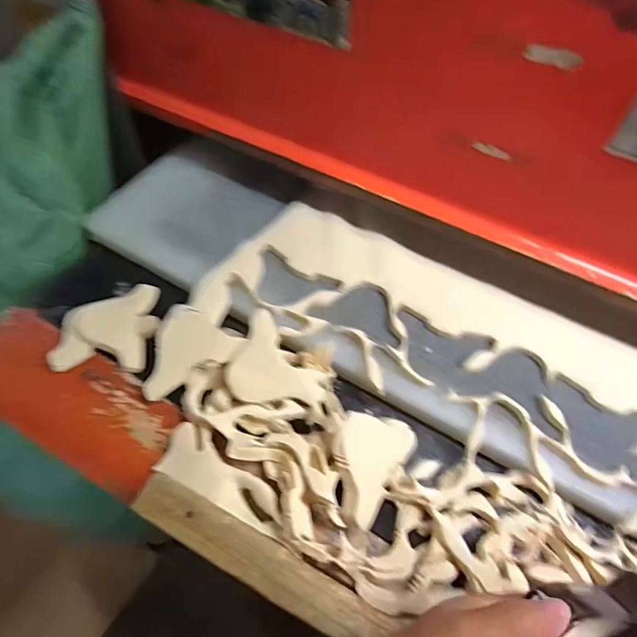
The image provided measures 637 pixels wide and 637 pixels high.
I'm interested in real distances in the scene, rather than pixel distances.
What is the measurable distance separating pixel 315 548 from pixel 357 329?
0.804 ft

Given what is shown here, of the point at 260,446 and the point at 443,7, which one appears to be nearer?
the point at 260,446

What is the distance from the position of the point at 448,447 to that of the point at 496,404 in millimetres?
71

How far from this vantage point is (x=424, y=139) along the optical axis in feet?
2.293

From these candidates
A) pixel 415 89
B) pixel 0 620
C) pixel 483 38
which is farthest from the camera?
pixel 0 620

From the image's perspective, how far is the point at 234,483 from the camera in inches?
16.94

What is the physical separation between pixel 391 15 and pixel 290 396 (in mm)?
569

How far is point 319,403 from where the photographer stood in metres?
0.468

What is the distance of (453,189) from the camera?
70.3cm

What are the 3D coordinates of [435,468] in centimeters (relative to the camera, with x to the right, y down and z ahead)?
(12.8, 16.4, 46.9)

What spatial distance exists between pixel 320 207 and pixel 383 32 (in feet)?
0.929

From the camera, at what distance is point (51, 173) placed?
0.560 metres

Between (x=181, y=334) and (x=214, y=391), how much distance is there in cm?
8.2

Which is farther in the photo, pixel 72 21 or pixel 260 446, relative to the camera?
pixel 72 21

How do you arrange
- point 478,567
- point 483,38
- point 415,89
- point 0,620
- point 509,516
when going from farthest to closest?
point 0,620
point 415,89
point 483,38
point 509,516
point 478,567

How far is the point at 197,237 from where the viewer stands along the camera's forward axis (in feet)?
2.042

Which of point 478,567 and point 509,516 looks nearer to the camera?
point 478,567

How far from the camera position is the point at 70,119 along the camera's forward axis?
0.577m

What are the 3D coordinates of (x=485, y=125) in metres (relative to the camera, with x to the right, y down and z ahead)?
(0.249, -0.287, 0.645)

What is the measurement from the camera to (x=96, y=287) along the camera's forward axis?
0.585 metres

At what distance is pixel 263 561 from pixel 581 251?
58.7 cm

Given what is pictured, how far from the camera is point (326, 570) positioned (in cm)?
40.2

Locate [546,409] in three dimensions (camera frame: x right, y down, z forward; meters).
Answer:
(0.252, 0.101, 0.475)
